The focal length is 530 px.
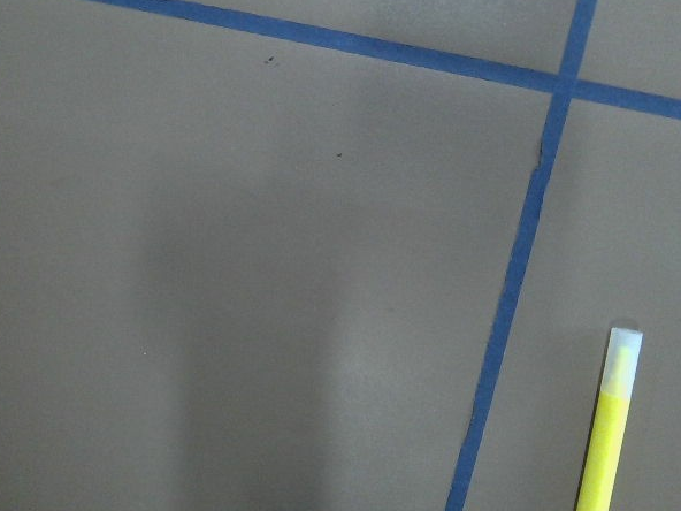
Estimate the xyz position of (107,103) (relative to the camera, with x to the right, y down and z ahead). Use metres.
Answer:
(-0.133, -0.087, 0.303)

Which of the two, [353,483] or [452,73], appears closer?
[452,73]

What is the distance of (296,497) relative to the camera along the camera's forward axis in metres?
0.315

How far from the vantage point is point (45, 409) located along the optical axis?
1.050 feet

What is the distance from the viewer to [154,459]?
31.8cm

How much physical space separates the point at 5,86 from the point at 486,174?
0.280m

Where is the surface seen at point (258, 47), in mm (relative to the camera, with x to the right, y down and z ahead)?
(-46, -115, 296)

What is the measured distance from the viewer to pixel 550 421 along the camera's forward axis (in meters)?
0.302

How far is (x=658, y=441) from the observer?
0.981 ft

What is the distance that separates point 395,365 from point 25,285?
22.4 centimetres

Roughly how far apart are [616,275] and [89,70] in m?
0.317

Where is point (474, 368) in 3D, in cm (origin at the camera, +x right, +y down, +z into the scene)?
(7.6, 6.4, 30.2)

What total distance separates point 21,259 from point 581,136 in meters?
0.327

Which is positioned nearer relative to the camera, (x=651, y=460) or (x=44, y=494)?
(x=651, y=460)

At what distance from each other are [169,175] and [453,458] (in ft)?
0.757

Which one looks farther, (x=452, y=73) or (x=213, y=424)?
(x=213, y=424)

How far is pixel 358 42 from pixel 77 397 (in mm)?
265

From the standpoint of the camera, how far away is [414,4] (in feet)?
0.946

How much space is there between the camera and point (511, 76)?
28.8cm

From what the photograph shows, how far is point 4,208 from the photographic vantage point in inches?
12.29

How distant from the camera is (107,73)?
0.302 meters
